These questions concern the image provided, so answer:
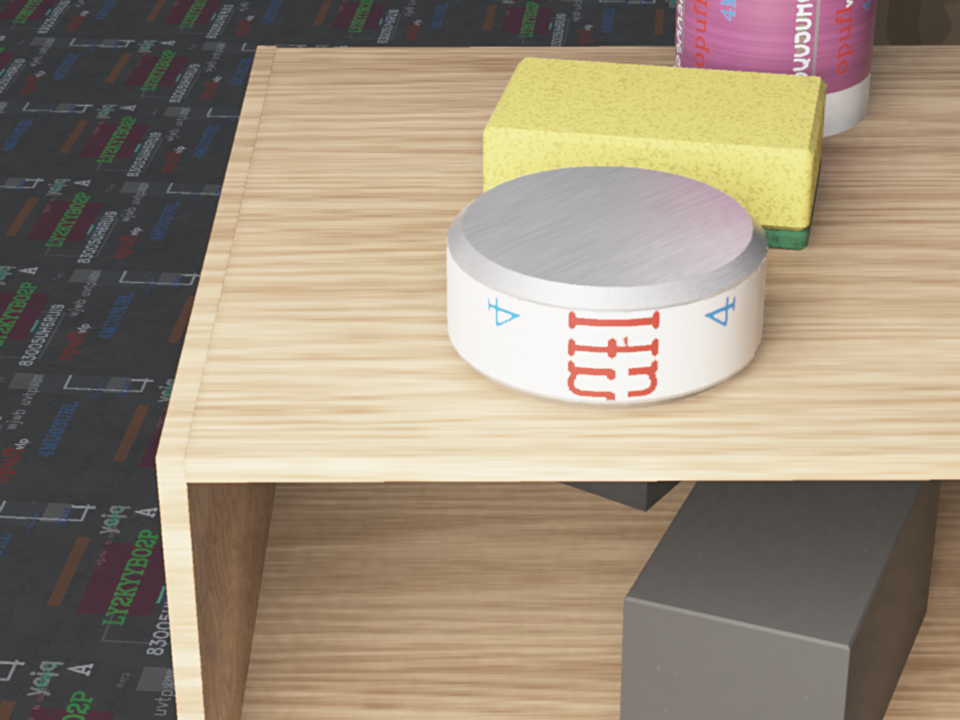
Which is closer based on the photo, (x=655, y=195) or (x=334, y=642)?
(x=655, y=195)

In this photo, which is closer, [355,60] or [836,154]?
[836,154]

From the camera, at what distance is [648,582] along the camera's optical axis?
628 millimetres

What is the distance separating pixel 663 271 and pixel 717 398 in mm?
38

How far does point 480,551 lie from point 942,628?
0.156m

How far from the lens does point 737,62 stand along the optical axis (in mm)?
726

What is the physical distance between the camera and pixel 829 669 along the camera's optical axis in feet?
1.989

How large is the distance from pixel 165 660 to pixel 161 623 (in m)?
0.078

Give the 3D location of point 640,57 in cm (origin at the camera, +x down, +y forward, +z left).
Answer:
(-10.8, 80.4, -5.7)

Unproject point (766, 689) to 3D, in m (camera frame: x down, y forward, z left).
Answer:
(0.090, 0.617, -0.079)

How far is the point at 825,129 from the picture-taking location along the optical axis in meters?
0.737

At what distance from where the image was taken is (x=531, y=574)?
0.755m

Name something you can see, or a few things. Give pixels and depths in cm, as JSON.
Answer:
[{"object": "box", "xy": [780, 601], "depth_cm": 62.0}]

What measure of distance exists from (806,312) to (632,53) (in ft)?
0.682

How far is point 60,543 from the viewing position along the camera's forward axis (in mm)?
2900

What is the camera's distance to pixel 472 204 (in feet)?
1.992

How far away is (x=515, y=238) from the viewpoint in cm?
58.8
